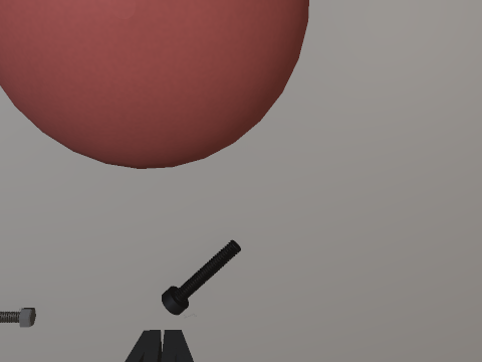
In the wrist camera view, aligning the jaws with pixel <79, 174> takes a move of 2.8cm to the left and 3.6cm up.
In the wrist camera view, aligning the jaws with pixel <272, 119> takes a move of 3.4cm to the right and 5.4cm up.
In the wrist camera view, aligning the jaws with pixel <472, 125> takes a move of 9.8cm to the right and 5.2cm up.
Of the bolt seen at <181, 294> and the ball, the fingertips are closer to the bolt.
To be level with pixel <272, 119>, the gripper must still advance 3.7cm.
